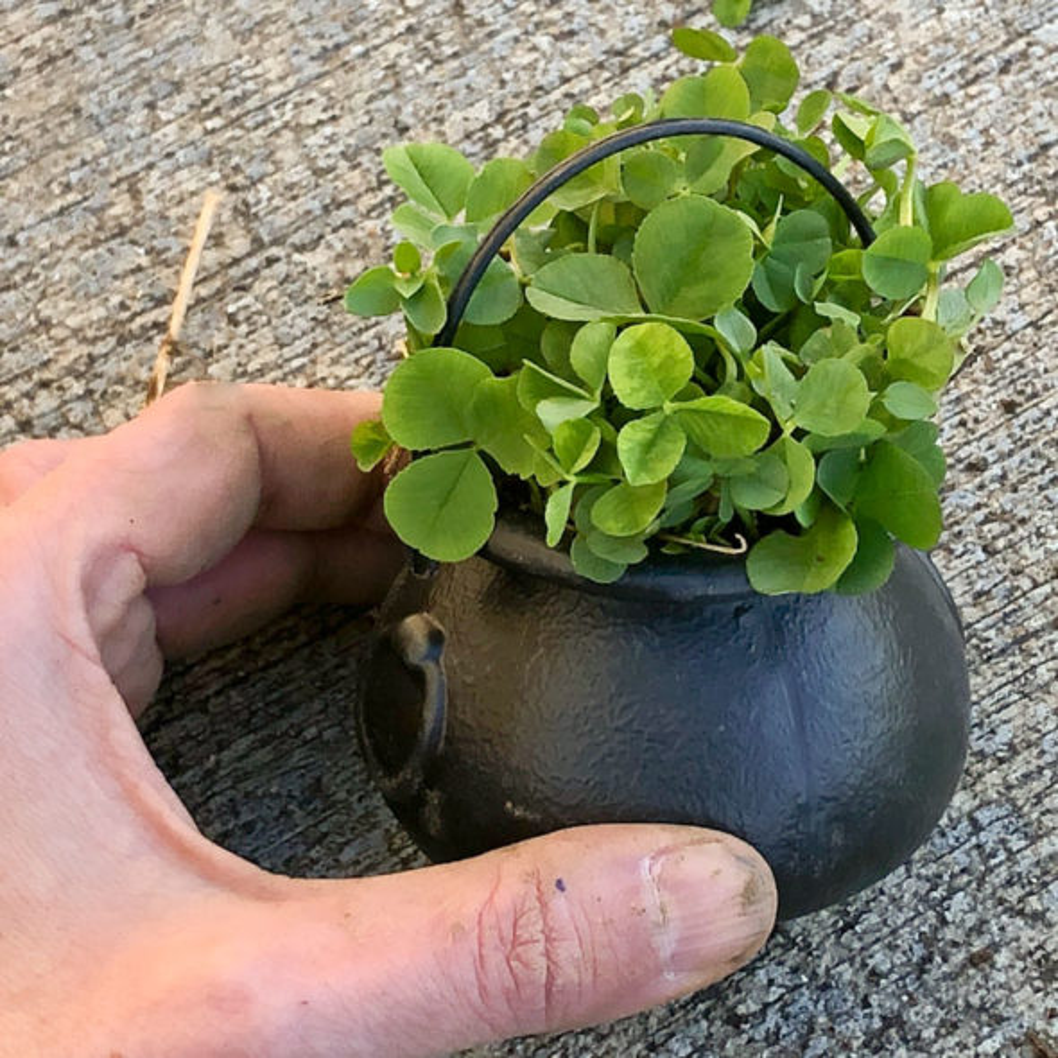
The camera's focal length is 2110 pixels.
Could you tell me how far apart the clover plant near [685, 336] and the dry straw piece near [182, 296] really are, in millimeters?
129 millimetres
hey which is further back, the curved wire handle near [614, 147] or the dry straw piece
The dry straw piece
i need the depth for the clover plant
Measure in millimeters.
254 millimetres
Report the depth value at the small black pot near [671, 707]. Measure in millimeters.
261 millimetres
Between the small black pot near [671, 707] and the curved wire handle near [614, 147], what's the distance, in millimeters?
69 millimetres
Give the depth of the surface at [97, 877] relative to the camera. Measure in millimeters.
270 millimetres
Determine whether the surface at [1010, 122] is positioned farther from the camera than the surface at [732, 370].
Yes
